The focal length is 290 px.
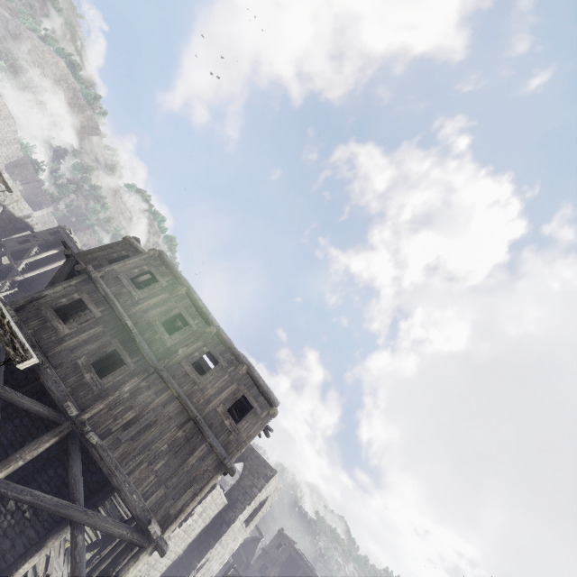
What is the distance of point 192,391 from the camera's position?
11359 millimetres

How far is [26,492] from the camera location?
8.34m

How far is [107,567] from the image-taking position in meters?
9.95

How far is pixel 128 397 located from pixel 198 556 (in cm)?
2020

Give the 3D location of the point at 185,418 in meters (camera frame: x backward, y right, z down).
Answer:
(-10.84, -3.88, 4.89)

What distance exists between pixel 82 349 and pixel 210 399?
196 inches

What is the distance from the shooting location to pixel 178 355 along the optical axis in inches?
461

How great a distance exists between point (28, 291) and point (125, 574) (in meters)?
30.3

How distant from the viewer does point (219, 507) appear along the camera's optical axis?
76.3 feet

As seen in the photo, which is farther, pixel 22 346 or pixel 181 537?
pixel 181 537

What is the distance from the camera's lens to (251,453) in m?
27.5

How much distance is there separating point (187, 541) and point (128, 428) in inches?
717

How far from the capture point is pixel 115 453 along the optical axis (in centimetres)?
957

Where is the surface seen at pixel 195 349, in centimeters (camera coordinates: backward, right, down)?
(-1211, -392, 255)

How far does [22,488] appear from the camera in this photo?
838cm

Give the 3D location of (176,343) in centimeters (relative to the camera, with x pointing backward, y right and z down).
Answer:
(-1190, -463, 225)

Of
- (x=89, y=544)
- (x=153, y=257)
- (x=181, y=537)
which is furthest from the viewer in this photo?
(x=181, y=537)

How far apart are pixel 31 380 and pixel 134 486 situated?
5949mm

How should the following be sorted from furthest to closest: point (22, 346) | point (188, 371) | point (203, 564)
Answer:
1. point (203, 564)
2. point (188, 371)
3. point (22, 346)

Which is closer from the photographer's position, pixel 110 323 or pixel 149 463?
pixel 149 463

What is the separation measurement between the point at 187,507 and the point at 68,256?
38.8ft

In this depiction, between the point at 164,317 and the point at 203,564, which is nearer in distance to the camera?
the point at 164,317

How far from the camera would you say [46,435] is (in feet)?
29.6
